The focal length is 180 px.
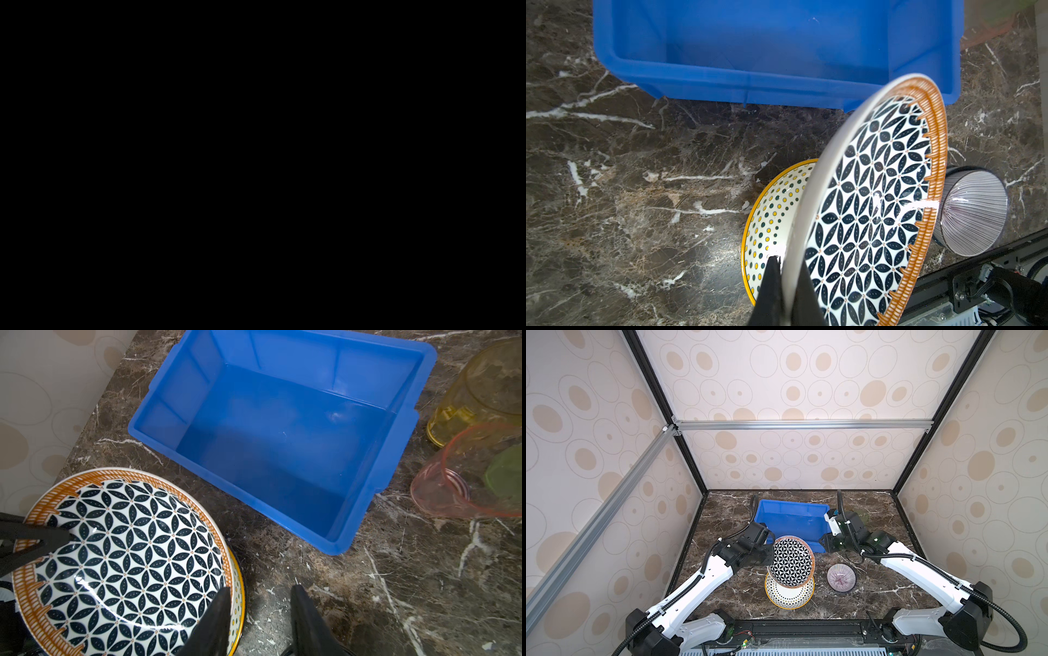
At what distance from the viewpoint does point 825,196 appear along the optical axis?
0.402 feet

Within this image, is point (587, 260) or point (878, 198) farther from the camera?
point (587, 260)

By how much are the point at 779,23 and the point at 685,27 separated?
0.122 meters

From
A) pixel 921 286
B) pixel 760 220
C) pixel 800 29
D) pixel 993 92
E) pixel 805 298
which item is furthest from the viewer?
pixel 993 92

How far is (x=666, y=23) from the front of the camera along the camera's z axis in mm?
221

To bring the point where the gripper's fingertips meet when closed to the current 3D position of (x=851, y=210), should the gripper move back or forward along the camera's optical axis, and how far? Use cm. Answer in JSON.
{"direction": "forward", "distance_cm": 5.4}

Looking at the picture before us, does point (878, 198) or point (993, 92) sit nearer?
point (878, 198)

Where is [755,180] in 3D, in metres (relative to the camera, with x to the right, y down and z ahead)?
(-0.042, 0.023, 0.256)

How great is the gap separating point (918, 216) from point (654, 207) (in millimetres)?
303

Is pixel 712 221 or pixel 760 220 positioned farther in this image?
pixel 712 221

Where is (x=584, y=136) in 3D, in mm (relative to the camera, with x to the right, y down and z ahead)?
(-225, -28, 206)

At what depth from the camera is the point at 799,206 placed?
2.73 inches

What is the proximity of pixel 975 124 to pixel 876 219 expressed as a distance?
0.377 m

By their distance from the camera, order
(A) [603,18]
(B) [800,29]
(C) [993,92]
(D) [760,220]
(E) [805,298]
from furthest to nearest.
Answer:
(C) [993,92] → (B) [800,29] → (D) [760,220] → (A) [603,18] → (E) [805,298]

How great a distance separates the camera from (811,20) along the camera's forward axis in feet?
0.884

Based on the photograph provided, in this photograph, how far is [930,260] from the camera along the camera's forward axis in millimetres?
344

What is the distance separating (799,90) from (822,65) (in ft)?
0.437

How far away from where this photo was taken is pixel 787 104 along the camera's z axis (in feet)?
0.836

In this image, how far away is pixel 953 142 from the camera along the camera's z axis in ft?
1.174

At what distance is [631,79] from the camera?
0.138 m

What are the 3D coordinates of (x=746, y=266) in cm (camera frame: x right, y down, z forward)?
(-4.2, 10.5, 20.1)

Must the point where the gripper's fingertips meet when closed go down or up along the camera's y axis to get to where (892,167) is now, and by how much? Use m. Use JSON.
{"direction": "up", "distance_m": 0.047}

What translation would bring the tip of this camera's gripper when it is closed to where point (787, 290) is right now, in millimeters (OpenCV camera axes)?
(2, -7, -27)

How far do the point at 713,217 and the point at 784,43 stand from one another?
0.799ft

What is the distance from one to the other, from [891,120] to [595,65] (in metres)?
0.314

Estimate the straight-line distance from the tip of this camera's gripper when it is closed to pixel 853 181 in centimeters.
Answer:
8.1

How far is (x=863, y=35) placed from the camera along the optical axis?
29.3cm
